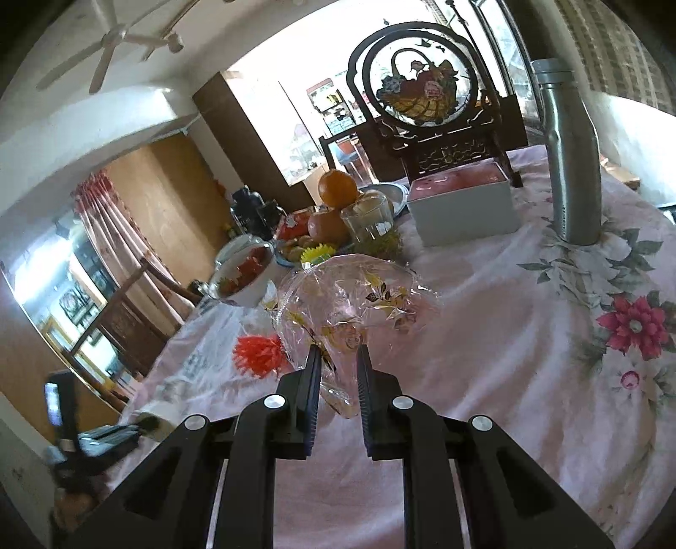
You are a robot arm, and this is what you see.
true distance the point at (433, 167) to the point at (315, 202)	203.4 centimeters.
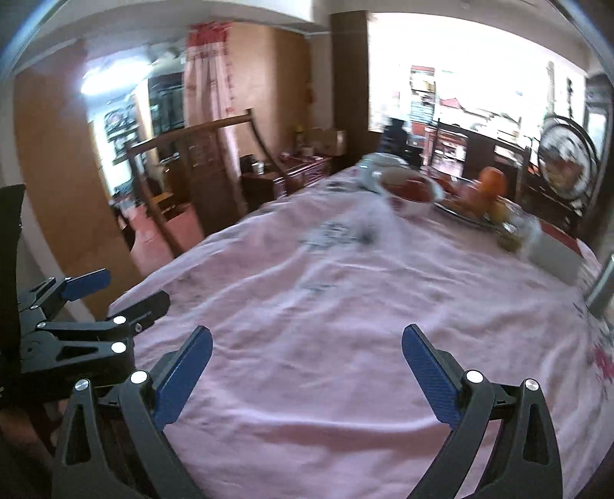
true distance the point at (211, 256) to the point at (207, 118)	160.4 centimeters.
